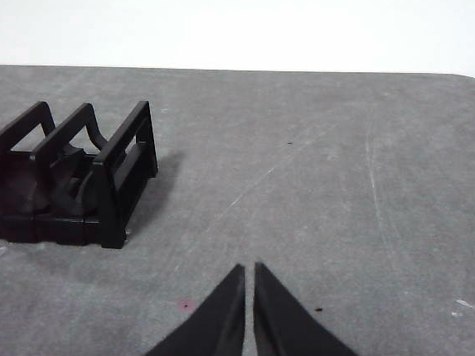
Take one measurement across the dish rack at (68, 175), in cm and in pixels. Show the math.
Real span ≈ 10.5 cm
Opposite edges: (67, 117), (67, 244)
Span in pixels = 244 − 117 = 127 px
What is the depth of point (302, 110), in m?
0.539
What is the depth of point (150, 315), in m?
0.244
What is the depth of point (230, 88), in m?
0.609
